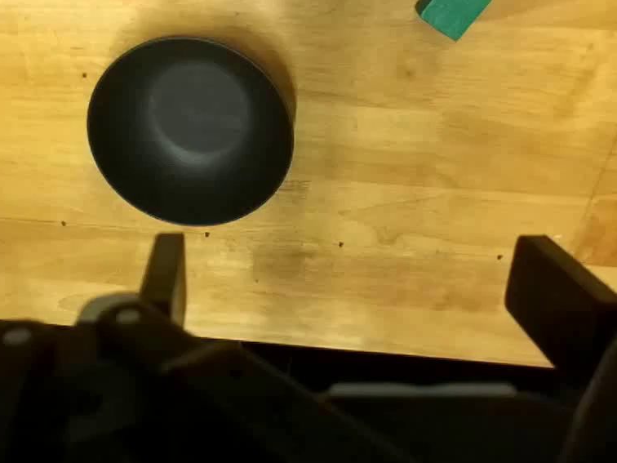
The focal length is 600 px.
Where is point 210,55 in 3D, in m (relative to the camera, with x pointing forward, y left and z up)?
(0.493, 0.082, 0.147)

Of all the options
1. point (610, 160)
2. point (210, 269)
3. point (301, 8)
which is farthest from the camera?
point (210, 269)

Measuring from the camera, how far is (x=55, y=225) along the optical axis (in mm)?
606

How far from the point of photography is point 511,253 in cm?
61.1

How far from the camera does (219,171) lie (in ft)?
1.843

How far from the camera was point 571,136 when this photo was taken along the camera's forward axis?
545mm

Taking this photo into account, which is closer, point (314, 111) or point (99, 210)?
point (314, 111)

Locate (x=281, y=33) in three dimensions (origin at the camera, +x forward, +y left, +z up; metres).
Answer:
(0.497, 0.023, 0.165)

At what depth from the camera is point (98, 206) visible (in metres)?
0.593

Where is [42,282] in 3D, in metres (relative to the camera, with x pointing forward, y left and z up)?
(0.648, 0.300, -0.058)

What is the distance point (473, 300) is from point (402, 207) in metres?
0.136

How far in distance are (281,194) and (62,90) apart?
22.6 cm

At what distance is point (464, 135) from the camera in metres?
0.545

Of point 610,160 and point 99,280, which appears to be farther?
point 99,280

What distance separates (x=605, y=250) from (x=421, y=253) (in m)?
0.170

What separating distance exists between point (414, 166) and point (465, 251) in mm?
109

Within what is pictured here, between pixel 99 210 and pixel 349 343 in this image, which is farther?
pixel 349 343

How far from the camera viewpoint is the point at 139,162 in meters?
0.543

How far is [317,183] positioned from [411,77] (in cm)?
12.8

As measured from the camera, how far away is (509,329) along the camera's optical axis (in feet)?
2.177

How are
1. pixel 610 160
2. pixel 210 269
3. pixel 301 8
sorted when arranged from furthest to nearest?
pixel 210 269 → pixel 610 160 → pixel 301 8

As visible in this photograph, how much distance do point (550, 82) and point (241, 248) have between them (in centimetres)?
31.7

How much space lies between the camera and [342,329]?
671 millimetres
